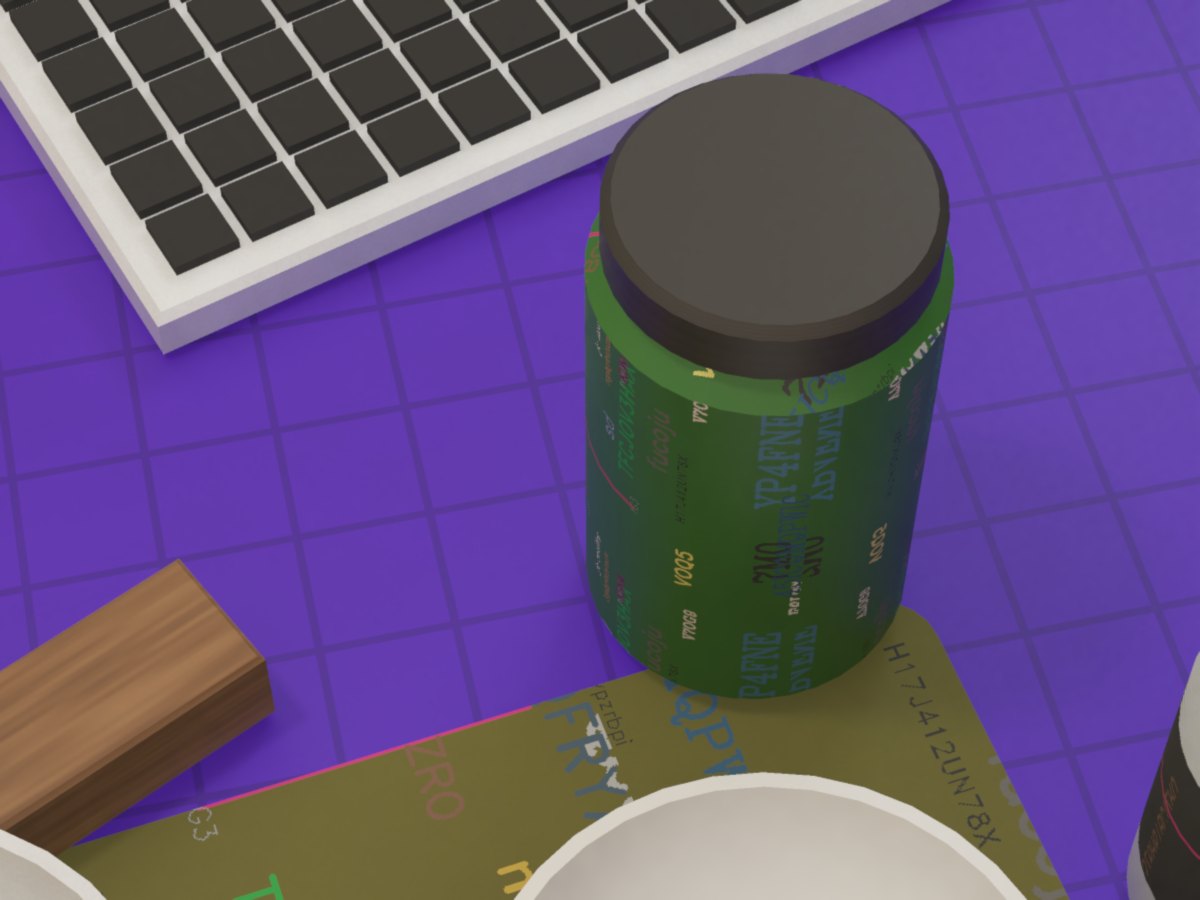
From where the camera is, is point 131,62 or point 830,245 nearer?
point 830,245

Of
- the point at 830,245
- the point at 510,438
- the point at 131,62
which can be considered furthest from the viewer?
the point at 131,62

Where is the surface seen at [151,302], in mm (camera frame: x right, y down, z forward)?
(-100, -33, 620)

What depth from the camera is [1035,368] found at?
627 mm

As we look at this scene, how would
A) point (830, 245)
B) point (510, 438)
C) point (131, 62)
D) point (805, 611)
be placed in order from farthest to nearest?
point (131, 62), point (510, 438), point (805, 611), point (830, 245)

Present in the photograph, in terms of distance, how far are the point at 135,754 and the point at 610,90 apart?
0.672 ft

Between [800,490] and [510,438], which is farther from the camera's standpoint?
[510,438]

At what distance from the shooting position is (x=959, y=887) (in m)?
0.52

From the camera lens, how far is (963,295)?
0.64m

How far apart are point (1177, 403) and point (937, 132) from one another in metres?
0.09

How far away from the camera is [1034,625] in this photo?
0.59m

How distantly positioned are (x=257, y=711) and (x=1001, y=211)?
216mm

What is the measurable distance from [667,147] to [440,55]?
173mm

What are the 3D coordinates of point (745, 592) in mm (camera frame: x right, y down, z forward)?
(28, 28, 536)

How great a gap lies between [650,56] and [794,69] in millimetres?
39

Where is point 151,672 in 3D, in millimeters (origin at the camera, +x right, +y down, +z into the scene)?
(-89, 44, 553)

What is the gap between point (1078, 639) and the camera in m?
0.58

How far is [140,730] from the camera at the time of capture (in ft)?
1.79

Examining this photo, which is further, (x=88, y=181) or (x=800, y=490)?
(x=88, y=181)

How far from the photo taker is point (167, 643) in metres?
0.56

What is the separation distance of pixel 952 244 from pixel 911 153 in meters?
0.15

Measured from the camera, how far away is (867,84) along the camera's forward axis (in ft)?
2.22

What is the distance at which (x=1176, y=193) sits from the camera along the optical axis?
65.7 cm
